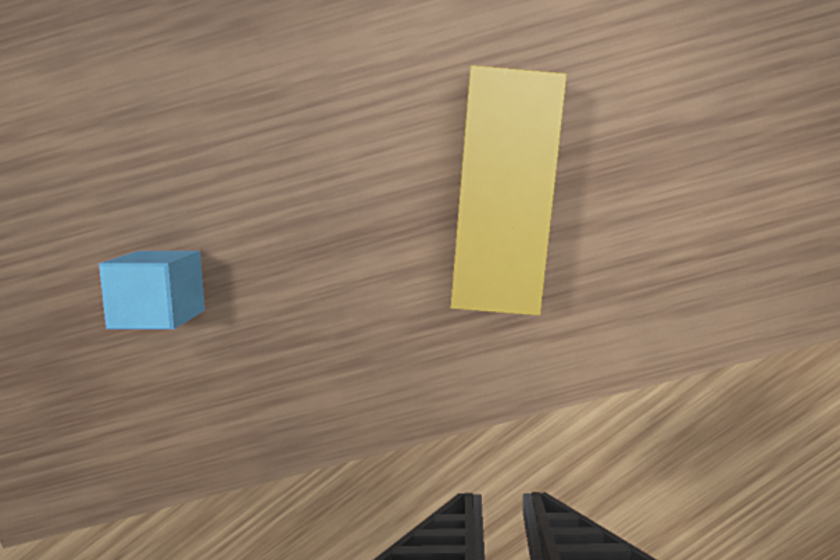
Question: Before grasping the block seen at [507, 189], what lateral and vertical alignment move is needed (m)? Round it.
Answer: Translate 0.01 m to the right and 0.07 m up.

Question: hmm, pixel [147, 389]... left of my hand or right?
Answer: Going by the photo, left.

Question: Does the hand have to go higher or lower in its camera image to point at the cube seen at [152, 289]?
Answer: Nudge it up.

Question: Gripper needs to go left or right to reach the cube seen at [152, 289]?
Answer: For the cube seen at [152, 289], it's left.

Question: How far left or right should I steer the arm to line up with pixel [618, 252] (m)? Round it.
Answer: It comes to 0.07 m to the right.

